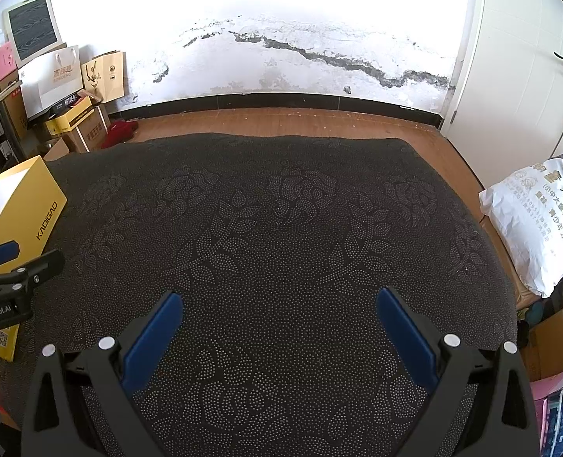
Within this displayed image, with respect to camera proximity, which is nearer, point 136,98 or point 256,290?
point 256,290

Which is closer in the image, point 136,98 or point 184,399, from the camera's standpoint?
point 184,399

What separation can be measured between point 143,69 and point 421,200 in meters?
1.706

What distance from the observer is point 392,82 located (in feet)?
4.024

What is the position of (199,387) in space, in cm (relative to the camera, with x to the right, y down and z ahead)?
(-7.1, 13.9, 16.6)

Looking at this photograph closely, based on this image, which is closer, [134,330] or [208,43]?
[134,330]

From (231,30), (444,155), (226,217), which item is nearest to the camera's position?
(226,217)

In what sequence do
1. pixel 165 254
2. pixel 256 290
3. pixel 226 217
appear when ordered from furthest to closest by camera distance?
pixel 226 217
pixel 165 254
pixel 256 290

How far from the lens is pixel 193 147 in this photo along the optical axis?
1.229ft

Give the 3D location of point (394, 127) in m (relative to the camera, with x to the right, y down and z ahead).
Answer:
(0.746, -0.665, 1.348)

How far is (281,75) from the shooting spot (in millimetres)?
1254

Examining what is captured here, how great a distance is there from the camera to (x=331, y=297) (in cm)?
22.3

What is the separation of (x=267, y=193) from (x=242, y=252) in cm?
9.2

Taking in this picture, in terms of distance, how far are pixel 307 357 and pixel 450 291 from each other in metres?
0.181

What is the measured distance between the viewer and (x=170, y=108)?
138.0 cm

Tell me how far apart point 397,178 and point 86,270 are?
46.3 cm

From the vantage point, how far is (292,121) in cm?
131.7

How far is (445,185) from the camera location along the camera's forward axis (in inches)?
13.14

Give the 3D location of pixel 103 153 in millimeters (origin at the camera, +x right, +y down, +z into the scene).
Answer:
(-379, -157, 387)

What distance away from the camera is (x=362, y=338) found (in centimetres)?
19.7

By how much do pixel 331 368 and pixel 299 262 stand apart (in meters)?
0.112

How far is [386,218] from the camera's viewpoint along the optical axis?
0.939 feet

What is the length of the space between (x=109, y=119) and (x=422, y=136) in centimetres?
230.0
